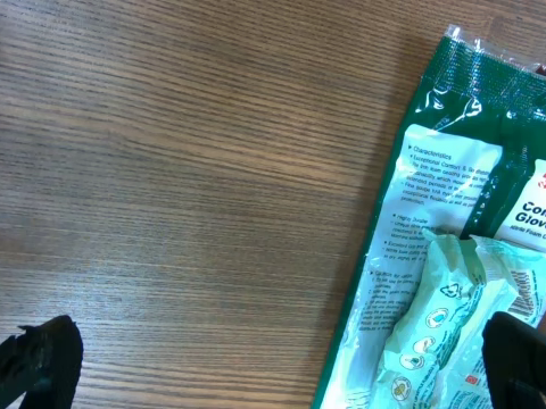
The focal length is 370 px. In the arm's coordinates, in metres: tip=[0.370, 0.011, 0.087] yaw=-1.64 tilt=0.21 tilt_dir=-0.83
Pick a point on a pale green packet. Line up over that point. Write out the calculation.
Pale green packet: pixel (430, 375)
Where the gripper would land: (261, 213)
Offset right in the picture ≈ 0.089 m
Offset up in the picture ≈ -0.087 m
Picture right, in the arm's axes = (cos(yaw), sin(yaw)) = (cos(-1.64), sin(-1.64)) = (-0.069, -0.998)
Picture up, in the arm's axes = (-sin(yaw), cos(yaw)) = (0.998, -0.069)
Move = offset right × picture right + offset up × picture up = 0.089 × (-0.069, -0.998) + (-0.087) × (0.998, -0.069) = (-0.093, -0.083) m
Goal = tip + move = (0.370, 0.011) + (-0.093, -0.083) = (0.277, -0.072) m
Length of the move = √((-0.093)² + (-0.083)²) = 0.125 m
Lined up already (within 0.02 m)? 0.125 ≥ 0.02, so no
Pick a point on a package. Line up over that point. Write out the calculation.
Package: pixel (515, 149)
Where the gripper would land: (261, 213)
Offset right in the picture ≈ 0.128 m
Offset up in the picture ≈ 0.034 m
Picture right, in the arm's axes = (cos(yaw), sin(yaw)) = (cos(-1.64), sin(-1.64)) = (-0.069, -0.998)
Picture up, in the arm's axes = (-sin(yaw), cos(yaw)) = (0.998, -0.069)
Move = offset right × picture right + offset up × picture up = 0.128 × (-0.069, -0.998) + 0.034 × (0.998, -0.069) = (0.025, -0.130) m
Goal = tip + move = (0.370, 0.011) + (0.025, -0.130) = (0.395, -0.119) m
Length of the move = √(0.025² + (-0.130)²) = 0.132 m
Lined up already (within 0.02 m)? 0.132 ≥ 0.02, so no
